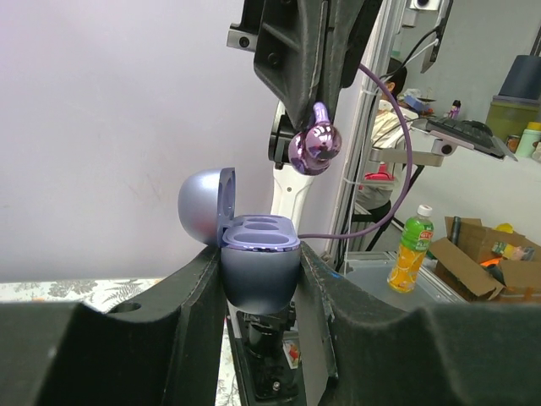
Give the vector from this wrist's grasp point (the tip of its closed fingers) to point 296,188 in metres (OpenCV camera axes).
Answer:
(0.050, -0.045, 0.354)

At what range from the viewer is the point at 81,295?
667 mm

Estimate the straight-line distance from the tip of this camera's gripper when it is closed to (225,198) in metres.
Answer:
0.041

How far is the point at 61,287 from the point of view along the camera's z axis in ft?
2.248

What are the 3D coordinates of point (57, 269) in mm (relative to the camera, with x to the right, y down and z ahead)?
(-462, 142, 736)

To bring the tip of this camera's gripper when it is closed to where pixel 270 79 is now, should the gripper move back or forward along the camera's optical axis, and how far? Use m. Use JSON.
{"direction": "forward", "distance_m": 0.024}

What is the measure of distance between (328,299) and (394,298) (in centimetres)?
78.7

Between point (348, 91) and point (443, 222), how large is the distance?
2.219 meters

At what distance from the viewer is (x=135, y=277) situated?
0.787 meters

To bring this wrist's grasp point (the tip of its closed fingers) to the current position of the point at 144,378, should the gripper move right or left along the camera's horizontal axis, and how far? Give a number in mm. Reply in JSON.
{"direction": "left", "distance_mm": 18}

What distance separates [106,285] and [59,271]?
0.421 ft

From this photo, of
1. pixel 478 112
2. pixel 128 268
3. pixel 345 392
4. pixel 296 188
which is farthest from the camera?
pixel 478 112

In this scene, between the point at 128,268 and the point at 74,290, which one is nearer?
the point at 74,290

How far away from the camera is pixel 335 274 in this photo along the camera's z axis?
0.329ft

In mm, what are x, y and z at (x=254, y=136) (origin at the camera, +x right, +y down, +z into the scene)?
(-20, -152, 730)

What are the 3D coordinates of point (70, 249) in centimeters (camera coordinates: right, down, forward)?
(-42.8, 9.7, 72.7)

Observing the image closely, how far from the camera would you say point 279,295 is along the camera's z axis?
10.6 centimetres

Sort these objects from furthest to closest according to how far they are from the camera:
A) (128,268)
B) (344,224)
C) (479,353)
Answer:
1. (344,224)
2. (128,268)
3. (479,353)

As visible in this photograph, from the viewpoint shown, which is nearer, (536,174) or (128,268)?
(128,268)

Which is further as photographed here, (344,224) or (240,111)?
(344,224)

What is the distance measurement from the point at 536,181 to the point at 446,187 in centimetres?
66.5

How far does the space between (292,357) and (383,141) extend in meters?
0.538

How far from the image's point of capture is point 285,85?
0.164 metres

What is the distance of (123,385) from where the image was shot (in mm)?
47

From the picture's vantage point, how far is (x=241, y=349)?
1.909 ft

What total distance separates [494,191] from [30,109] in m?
2.538

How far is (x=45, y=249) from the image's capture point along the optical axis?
0.714 metres
